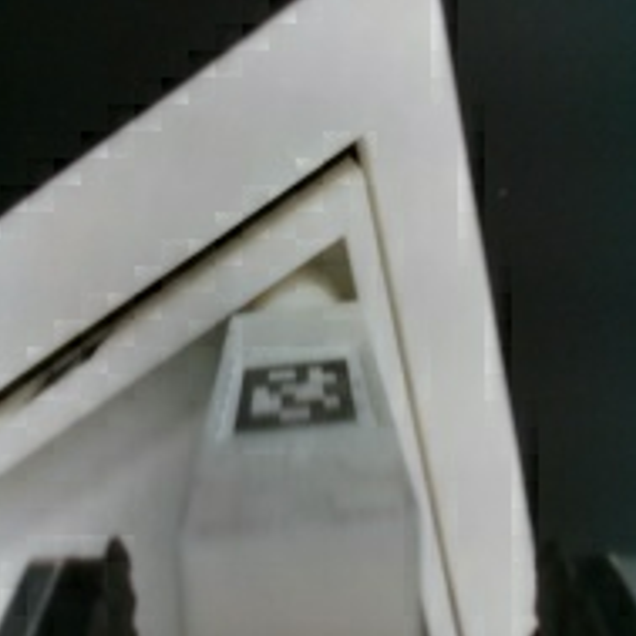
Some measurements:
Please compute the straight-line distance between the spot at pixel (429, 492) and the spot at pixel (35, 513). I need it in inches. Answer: 4.4 inches
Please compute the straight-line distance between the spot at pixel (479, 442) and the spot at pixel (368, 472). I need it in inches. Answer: 2.4 inches
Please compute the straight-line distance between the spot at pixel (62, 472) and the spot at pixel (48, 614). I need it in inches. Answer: 3.5 inches
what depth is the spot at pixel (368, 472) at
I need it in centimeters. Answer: 7.5 centimeters
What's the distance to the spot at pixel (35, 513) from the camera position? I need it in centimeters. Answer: 15.4 centimeters
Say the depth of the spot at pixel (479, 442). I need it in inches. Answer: 5.0 inches
